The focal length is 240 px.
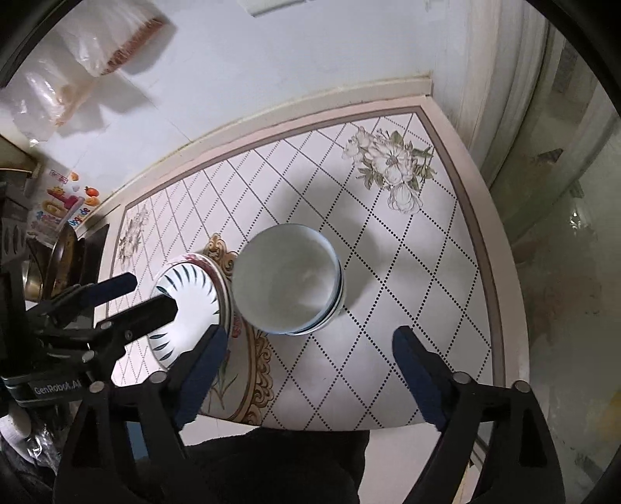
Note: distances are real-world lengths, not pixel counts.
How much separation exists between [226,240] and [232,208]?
0.062m

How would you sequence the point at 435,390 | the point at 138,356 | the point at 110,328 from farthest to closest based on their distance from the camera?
the point at 138,356 > the point at 110,328 > the point at 435,390

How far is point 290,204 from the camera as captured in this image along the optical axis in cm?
36.9

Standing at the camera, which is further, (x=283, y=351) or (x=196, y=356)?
(x=283, y=351)

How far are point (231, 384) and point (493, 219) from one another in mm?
448

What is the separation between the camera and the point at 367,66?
32.2 centimetres

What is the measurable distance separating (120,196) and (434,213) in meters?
0.826

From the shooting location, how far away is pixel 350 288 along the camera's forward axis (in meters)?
0.303

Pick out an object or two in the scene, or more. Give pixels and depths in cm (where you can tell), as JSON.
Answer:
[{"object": "pan", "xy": [61, 260]}, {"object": "plates", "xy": [189, 302], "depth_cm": 35.4}]

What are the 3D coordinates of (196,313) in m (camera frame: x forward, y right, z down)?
(0.346, -0.178, 0.079)

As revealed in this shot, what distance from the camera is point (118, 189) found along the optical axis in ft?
1.801

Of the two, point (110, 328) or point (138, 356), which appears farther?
point (138, 356)

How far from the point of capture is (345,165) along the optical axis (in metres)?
0.362

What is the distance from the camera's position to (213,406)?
306 millimetres

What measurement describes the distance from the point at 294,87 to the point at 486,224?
1.326 ft

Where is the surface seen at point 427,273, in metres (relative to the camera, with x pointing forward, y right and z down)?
(0.278, 0.149, 0.013)

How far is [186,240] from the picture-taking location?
1.384 ft

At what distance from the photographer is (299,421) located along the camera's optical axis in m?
0.267
